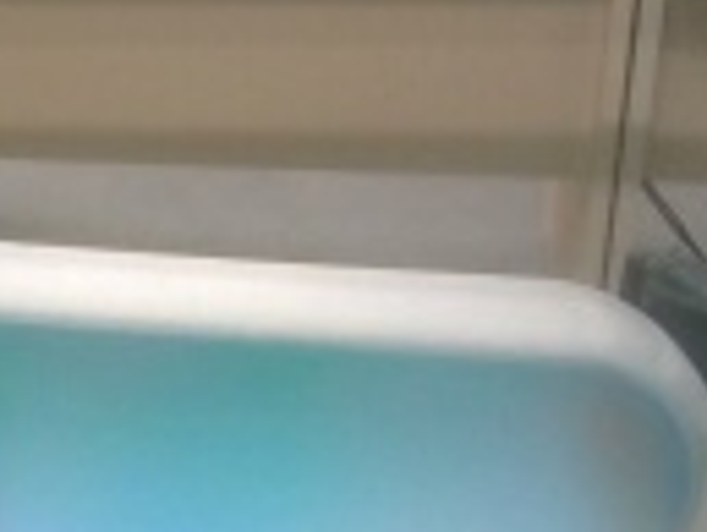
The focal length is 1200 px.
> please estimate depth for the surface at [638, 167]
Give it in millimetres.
1613 millimetres
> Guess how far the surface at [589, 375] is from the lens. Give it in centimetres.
8.4 centimetres
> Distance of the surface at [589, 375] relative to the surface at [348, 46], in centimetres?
154.0 centimetres
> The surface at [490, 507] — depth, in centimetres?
8.7 centimetres
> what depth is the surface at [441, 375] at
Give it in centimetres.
8.3 centimetres
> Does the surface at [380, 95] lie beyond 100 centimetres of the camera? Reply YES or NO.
YES
